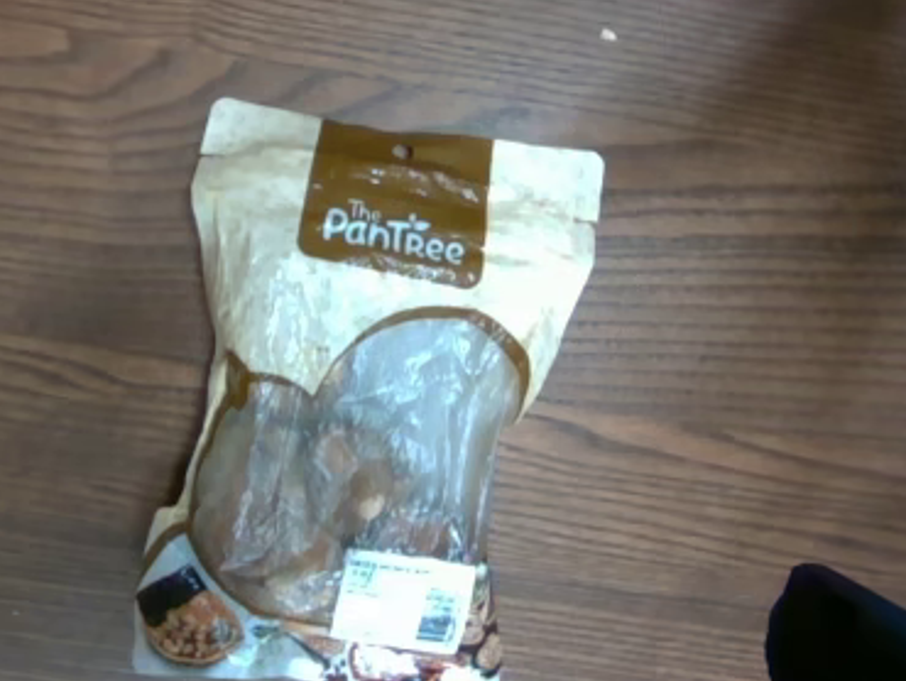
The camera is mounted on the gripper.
Question: At what distance from the camera does the white barcode label at (405, 594) appear?
Answer: about 29.5 cm

Question: How much length does the white barcode label at (405, 594) have?
Answer: about 4.9 cm

